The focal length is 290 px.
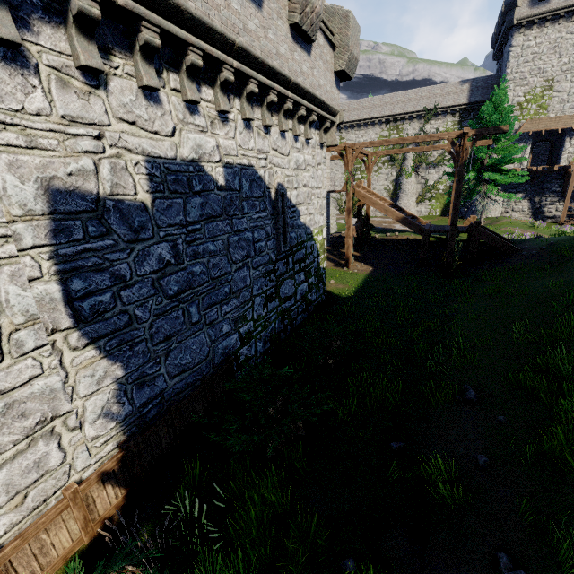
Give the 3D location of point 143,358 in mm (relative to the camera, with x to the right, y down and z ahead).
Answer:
(-2794, 1393, 5605)

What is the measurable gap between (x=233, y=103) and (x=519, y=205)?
4005 centimetres

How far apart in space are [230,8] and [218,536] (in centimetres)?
1002

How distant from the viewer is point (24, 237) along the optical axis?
379cm

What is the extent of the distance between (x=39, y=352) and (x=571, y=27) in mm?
47683

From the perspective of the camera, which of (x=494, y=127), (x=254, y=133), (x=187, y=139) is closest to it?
(x=187, y=139)

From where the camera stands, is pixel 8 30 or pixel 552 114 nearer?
pixel 8 30

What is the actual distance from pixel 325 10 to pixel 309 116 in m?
4.36

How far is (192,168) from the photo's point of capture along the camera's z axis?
6164 millimetres

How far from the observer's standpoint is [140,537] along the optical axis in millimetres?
4805

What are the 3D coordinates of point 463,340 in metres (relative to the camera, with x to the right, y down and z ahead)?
(5.96, 1.81, 9.71)

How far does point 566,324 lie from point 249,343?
29.8 ft

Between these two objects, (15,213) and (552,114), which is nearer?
(15,213)

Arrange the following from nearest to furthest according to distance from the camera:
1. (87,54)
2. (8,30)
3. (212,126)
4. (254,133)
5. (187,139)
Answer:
1. (8,30)
2. (87,54)
3. (187,139)
4. (212,126)
5. (254,133)

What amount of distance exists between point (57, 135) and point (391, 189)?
44.7m

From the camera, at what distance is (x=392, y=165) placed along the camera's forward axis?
41625mm

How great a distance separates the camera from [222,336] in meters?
7.71

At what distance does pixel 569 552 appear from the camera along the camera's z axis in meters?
3.83

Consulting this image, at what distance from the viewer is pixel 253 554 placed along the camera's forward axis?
4504 millimetres

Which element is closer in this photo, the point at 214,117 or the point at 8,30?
the point at 8,30

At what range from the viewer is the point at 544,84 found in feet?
99.1

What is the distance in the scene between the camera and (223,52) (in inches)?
241

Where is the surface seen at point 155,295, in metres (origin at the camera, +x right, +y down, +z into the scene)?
(-2.60, 0.17, 5.69)
